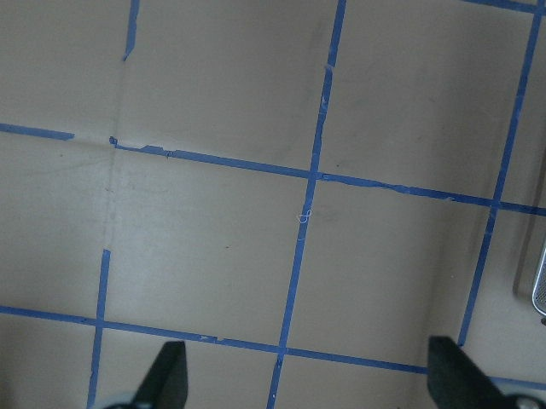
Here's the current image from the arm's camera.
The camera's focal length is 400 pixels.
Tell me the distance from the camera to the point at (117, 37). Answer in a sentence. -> Relative to the camera, the point at (117, 37) sits at a depth of 47.5 cm.
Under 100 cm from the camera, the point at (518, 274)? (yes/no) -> yes
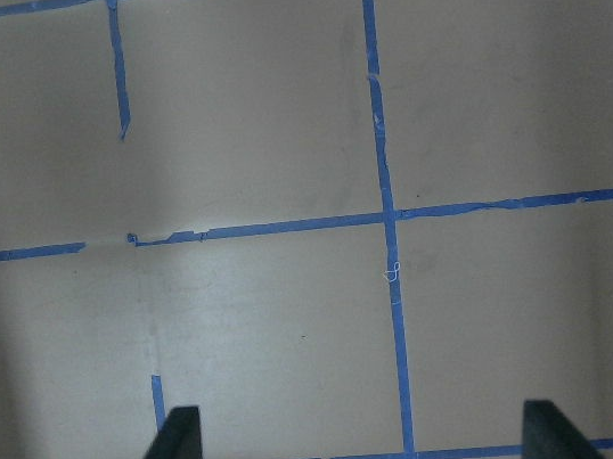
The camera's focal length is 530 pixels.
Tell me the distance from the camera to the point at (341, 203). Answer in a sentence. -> Relative to the camera, the point at (341, 203) sits at a depth of 50.6 cm.
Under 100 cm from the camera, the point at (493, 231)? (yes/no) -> yes
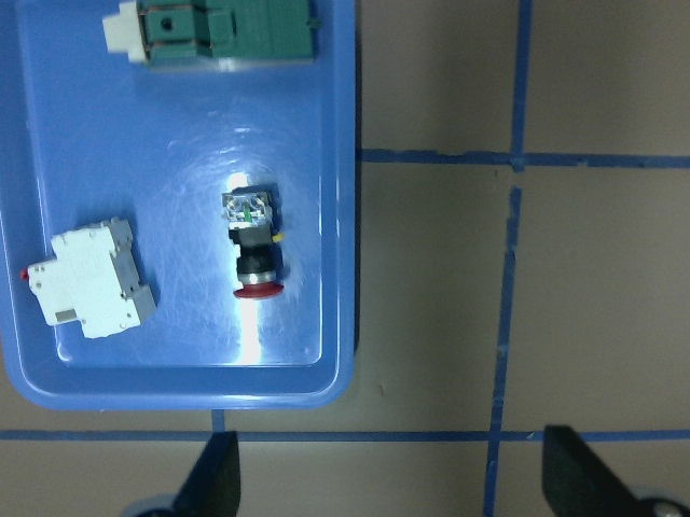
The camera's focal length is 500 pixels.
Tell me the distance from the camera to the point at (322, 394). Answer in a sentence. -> Relative to the camera, the point at (322, 394) sits at a depth of 39.4 cm.
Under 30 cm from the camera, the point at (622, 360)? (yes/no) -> no
